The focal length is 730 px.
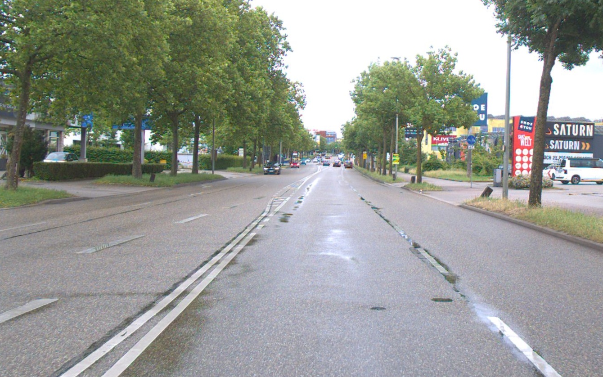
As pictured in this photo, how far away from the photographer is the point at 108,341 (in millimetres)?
6341

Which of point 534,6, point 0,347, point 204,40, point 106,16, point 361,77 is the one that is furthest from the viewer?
point 361,77

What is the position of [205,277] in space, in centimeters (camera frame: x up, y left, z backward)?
(-112, 127, -980)

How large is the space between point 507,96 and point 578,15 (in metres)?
5.96

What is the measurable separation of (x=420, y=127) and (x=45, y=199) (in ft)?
82.5

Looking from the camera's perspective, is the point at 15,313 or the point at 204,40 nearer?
the point at 15,313

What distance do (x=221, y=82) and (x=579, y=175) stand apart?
96.5ft

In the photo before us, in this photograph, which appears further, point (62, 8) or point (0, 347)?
point (62, 8)

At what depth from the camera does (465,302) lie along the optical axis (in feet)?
26.5

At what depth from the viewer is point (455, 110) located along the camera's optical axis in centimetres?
4320

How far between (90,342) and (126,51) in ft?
72.0

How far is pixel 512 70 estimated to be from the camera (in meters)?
24.3

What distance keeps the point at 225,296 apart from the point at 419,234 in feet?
25.9

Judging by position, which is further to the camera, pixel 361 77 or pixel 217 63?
pixel 361 77

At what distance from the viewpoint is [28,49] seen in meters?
26.5

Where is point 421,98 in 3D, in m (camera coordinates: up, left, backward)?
(5.12, -7.18, -42.96)

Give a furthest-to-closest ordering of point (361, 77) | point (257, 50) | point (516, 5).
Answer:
point (361, 77)
point (257, 50)
point (516, 5)

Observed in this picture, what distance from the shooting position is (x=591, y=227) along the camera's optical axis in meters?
14.4

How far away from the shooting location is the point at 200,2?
40.1 meters

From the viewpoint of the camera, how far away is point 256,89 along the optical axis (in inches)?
1987

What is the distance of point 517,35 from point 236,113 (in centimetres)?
3175

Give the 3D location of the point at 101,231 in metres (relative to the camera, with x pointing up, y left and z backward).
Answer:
(-0.88, 4.35, -16.28)

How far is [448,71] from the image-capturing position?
43.5 metres
